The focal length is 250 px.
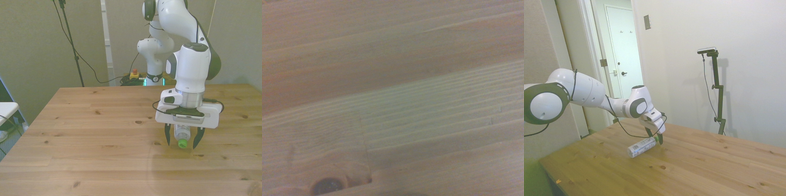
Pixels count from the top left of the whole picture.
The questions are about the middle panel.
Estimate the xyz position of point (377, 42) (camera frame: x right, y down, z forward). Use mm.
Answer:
(-10, -41, 170)

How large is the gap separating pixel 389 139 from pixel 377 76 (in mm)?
42

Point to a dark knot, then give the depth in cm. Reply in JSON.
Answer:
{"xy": [326, 185], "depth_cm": 14.5}

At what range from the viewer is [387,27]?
0.17 meters

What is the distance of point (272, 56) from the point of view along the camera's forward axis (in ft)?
0.55

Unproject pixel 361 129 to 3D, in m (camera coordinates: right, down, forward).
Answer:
(-0.019, 0.018, 0.153)

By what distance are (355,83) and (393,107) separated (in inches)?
1.16

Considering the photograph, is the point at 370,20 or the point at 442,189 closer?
the point at 442,189

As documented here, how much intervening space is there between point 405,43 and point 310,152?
0.09 meters

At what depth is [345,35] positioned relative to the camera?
17.2 cm

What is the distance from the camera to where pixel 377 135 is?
0.15 m

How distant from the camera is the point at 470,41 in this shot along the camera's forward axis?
0.17 m

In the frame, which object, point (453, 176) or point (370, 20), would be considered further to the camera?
point (370, 20)

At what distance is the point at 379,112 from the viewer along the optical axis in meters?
0.16

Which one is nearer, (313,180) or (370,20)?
(313,180)

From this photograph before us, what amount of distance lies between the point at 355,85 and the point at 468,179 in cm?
9.0

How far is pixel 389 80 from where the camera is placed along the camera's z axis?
16.3 cm

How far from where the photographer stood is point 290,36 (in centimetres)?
17.1
